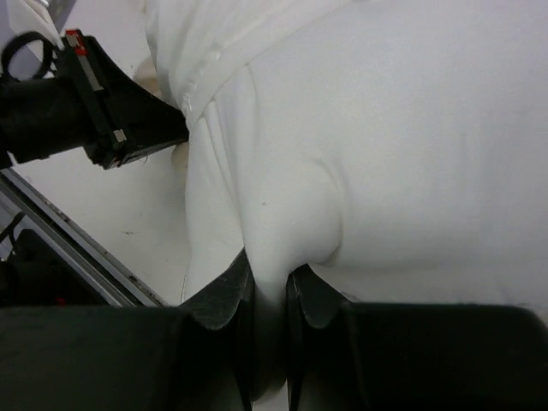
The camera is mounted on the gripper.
Prompt: Camera distance of the spot at pixel (x=57, y=217) in inches? Return JSON.
Response: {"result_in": 18.9}

Prompt: Estimate how far from the lens the spot seen at (x=411, y=154) is. In inches, please. Return JSON.
Response: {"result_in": 6.1}

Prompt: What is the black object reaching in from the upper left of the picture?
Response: Another robot gripper

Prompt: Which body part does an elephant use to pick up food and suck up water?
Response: An elephant uses its trunk.

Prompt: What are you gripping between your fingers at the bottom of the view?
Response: White fabric

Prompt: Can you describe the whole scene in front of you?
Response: A large piece of white fabric fills most of the view, bunched between two black gripper fingers at the bottom. Another black gripper reaches in from the left and meets the fabric's edge. Below it is a pale surface bordered by a metal rail or edge.

Prompt: Which one's nearer, the spot at pixel (x=487, y=327) or the spot at pixel (x=146, y=237)? Return JSON.
Response: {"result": "spot at pixel (x=487, y=327)"}

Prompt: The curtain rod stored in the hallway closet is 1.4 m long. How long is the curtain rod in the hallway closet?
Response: 1.4 m

